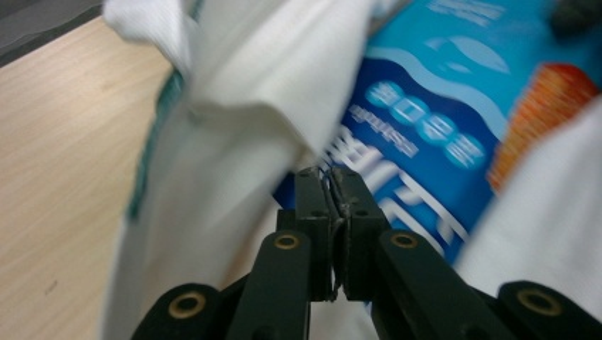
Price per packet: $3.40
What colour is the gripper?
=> The gripper is black.
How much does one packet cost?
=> $3.40
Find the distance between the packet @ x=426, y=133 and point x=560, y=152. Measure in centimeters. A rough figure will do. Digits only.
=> 5
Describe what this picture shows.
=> A black gripper is reaching towards a printed packet and some white cloth-like material, with a light wooden surface to the left.
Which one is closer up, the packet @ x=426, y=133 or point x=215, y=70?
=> point x=215, y=70
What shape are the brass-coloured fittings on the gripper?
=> Round, like small rings
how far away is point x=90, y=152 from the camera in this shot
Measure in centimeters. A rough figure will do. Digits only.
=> 23
